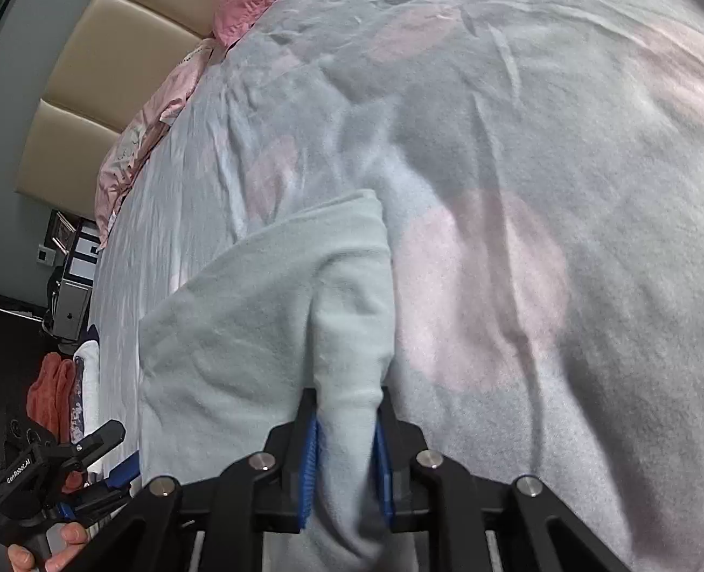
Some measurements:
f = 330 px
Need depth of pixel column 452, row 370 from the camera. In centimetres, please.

Approximately 10.6 centimetres

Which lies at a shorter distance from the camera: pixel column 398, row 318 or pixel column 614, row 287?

Pixel column 614, row 287

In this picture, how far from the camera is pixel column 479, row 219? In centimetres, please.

Approximately 11.5 centimetres

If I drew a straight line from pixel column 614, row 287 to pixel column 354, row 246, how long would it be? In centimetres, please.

Approximately 9.4 centimetres

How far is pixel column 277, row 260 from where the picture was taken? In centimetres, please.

Approximately 13.9 centimetres

